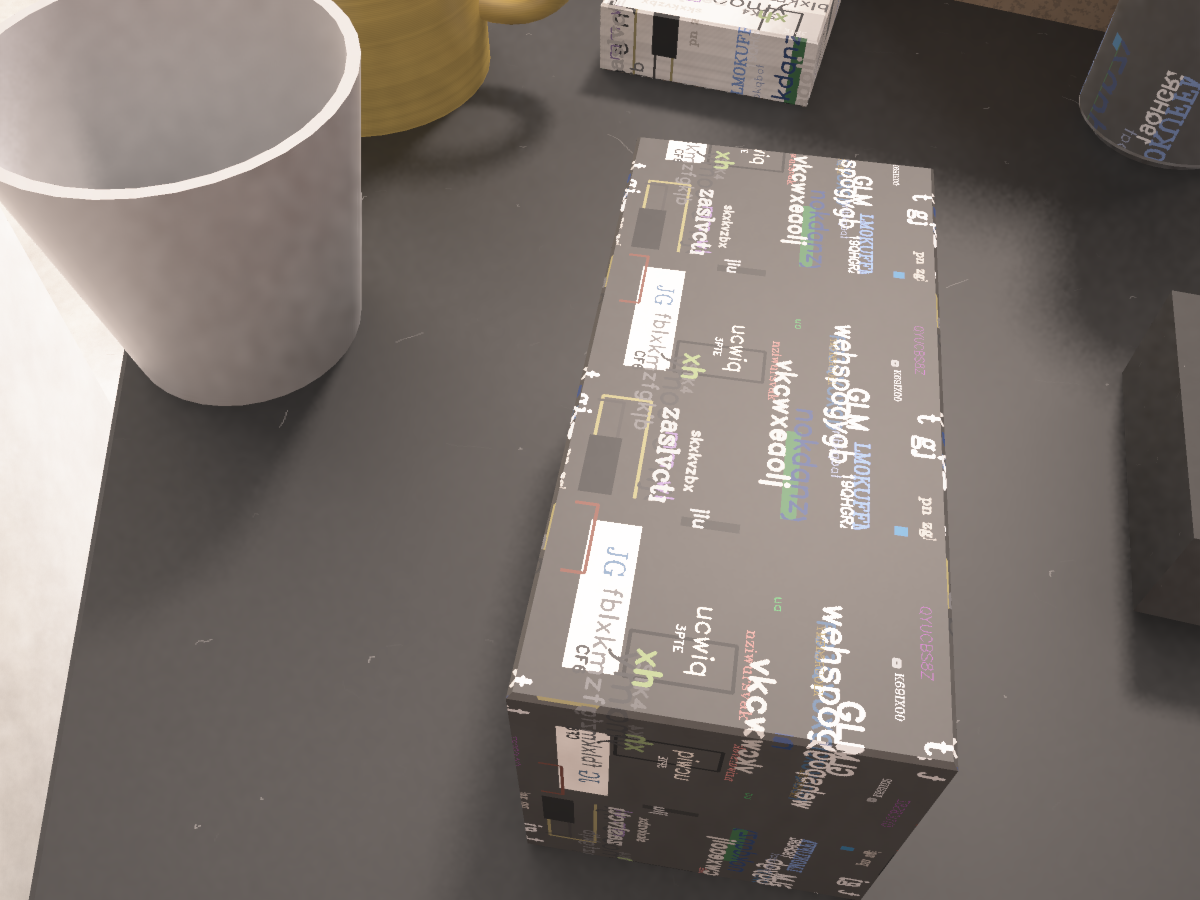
<question>Which of the cup near [221, 243] and the box near [749, 532] is the camera farther from?
a. the box
b. the cup</question>
<answer>b</answer>
<question>Which of the spot at pixel [795, 163] and the spot at pixel [303, 355] is the camera farther from?
a. the spot at pixel [303, 355]
b. the spot at pixel [795, 163]</question>
<answer>a</answer>
<question>Which of the spot at pixel [243, 82] and the spot at pixel [26, 527] is the camera farther from?
a. the spot at pixel [243, 82]
b. the spot at pixel [26, 527]</question>
<answer>b</answer>
<question>Depth of the spot at pixel [1002, 583] from the viewer?
a. 16.9 cm
b. 23.7 cm</question>
<answer>b</answer>
